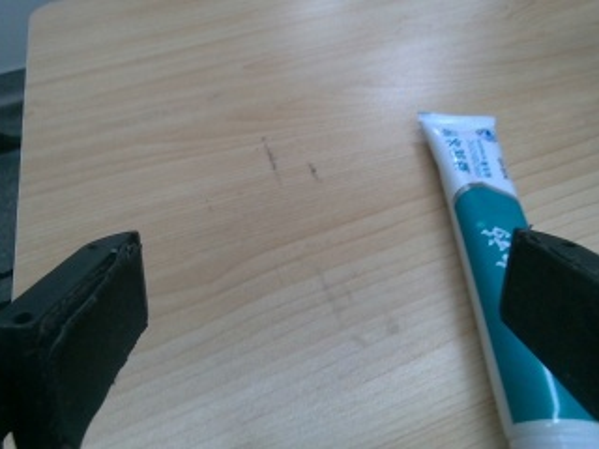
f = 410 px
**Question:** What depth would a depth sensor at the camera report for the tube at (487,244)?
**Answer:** I'd estimate 7.1 inches.

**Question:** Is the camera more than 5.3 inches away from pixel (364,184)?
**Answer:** yes

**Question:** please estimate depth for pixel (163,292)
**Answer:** I'd estimate 7.6 inches.

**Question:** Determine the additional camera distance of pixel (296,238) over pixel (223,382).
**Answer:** 1.7 inches more distance.

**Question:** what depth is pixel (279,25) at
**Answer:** Around 13.4 inches.

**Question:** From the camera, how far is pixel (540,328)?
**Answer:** Roughly 3.4 inches.

